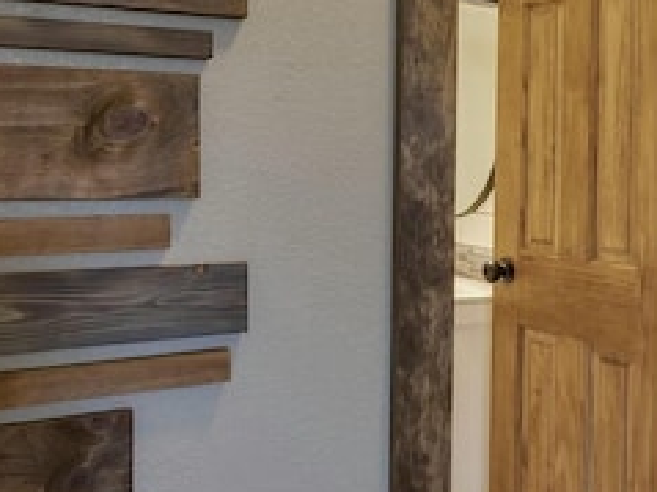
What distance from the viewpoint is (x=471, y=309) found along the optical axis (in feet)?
7.93

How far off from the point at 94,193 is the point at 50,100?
0.12 m

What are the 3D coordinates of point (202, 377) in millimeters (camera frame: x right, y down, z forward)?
(-152, 166, 1181)

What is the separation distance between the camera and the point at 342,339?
1259mm

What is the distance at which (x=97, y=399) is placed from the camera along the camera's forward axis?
1152mm

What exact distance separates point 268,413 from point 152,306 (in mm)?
224

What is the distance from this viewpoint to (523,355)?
220 cm

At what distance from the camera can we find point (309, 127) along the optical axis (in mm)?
1209

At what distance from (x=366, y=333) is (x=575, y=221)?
2.94 ft

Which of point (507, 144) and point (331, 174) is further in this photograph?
point (507, 144)

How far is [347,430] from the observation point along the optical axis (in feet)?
4.18

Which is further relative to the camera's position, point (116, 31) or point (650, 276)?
point (650, 276)

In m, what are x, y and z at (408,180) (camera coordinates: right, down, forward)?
(0.12, -0.10, 1.25)

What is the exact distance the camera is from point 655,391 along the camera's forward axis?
1.75 m

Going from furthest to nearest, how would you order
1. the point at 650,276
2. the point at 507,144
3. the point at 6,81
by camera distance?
the point at 507,144 → the point at 650,276 → the point at 6,81

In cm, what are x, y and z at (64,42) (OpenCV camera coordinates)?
(-31, -25, 109)

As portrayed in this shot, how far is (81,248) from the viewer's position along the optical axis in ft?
3.66

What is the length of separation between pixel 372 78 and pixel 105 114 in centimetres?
36

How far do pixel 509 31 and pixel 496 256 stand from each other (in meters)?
0.62

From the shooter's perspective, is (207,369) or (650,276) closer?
(207,369)

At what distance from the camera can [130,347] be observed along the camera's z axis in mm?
1158

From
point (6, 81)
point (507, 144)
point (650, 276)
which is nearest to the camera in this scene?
point (6, 81)

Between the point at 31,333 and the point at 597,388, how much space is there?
130cm
